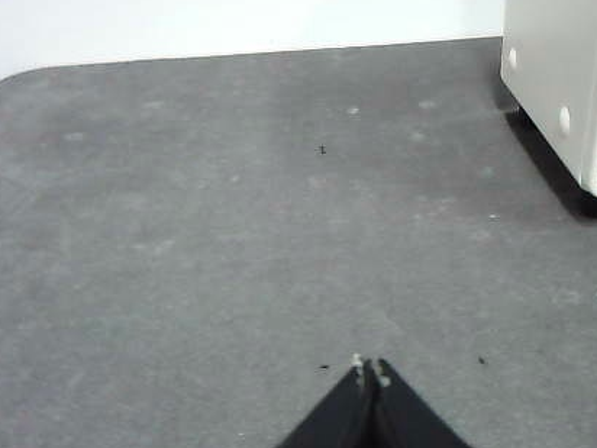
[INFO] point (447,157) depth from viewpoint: 48.3 cm
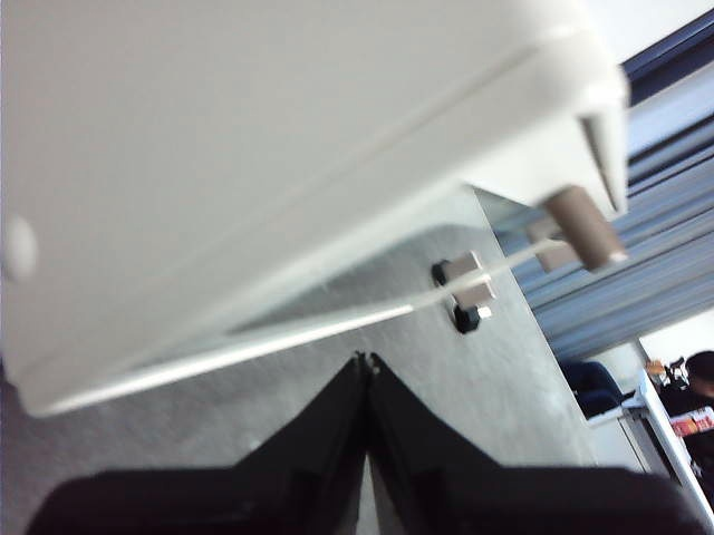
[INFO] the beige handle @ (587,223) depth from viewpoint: 16.7 cm
